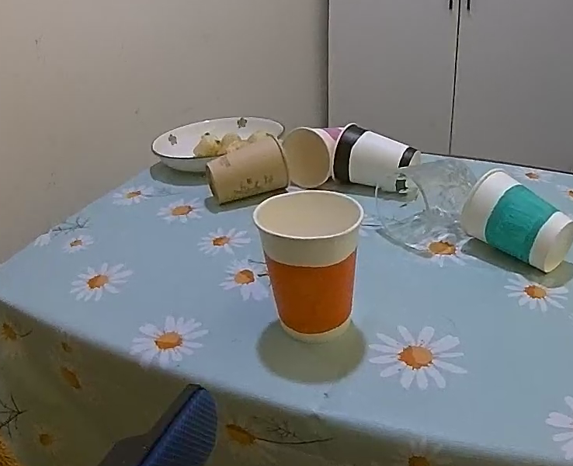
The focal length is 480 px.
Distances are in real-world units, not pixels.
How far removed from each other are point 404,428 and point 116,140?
2.950 ft

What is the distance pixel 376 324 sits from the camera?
1.133ft

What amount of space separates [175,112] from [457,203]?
873 mm

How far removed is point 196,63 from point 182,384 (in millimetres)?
1023

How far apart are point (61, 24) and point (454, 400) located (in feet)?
2.906

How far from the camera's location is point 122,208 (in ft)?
1.926

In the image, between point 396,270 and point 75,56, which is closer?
point 396,270

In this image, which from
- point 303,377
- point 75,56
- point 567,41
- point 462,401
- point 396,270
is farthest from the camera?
point 567,41

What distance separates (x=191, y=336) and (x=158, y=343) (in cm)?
2.7

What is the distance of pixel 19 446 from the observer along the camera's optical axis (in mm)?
481

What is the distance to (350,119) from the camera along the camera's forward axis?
6.180 feet

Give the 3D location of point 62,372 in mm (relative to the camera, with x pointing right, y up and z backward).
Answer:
(-217, -123, -400)

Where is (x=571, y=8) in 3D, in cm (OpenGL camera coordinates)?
(93.0, 81.2, -130.4)

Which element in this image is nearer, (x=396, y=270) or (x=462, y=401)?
(x=462, y=401)

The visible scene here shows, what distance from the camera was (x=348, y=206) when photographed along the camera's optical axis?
328 millimetres

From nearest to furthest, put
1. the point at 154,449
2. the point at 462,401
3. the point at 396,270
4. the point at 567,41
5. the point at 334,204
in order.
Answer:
the point at 154,449, the point at 462,401, the point at 334,204, the point at 396,270, the point at 567,41

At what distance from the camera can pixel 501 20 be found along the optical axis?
1446 mm

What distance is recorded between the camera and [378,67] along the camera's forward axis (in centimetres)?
173.8

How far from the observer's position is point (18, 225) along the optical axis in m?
0.770

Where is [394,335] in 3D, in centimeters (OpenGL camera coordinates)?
(7.7, -7.5, -33.3)

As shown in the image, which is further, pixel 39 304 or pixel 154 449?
pixel 39 304

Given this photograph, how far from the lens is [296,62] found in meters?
1.653

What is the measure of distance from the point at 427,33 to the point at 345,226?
1536 mm
